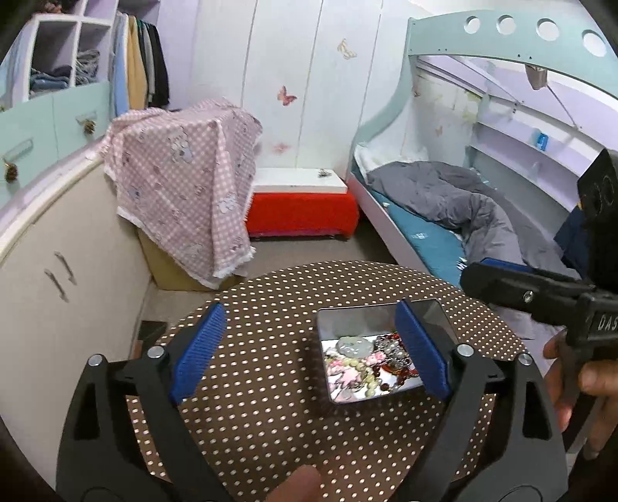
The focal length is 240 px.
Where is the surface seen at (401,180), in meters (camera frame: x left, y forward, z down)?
(-0.531, 1.291, -0.344)

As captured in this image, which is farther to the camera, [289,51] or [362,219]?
[362,219]

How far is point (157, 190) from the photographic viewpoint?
2.489ft

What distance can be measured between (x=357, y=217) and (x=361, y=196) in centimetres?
13.5

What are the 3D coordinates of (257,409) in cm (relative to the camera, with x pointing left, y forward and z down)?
(5.1, 18.2, 16.3)

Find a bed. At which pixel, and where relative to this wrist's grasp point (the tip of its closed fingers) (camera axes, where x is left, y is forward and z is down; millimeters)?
(437, 220), offset (-644, 959, -129)

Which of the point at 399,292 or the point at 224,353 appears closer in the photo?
the point at 224,353

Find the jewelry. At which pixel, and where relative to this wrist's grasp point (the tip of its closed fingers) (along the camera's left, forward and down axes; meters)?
(363, 363), offset (-0.058, 0.099, 0.100)

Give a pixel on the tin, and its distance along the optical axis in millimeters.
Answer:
(437, 313), 233 millimeters

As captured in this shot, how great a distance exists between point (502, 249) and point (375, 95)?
125.5 centimetres

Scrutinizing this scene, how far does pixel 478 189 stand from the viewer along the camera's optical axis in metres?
1.240

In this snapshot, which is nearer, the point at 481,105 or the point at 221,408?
the point at 221,408

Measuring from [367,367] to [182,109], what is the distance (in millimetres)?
1507

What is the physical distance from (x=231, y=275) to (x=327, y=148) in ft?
3.414

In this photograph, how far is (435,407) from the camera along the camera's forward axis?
188 mm

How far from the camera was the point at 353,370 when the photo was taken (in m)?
0.223

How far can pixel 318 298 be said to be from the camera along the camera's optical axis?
1.014ft

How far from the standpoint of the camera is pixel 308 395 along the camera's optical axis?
0.202 meters

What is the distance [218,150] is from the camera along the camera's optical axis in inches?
28.51

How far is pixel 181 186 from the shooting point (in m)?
0.769
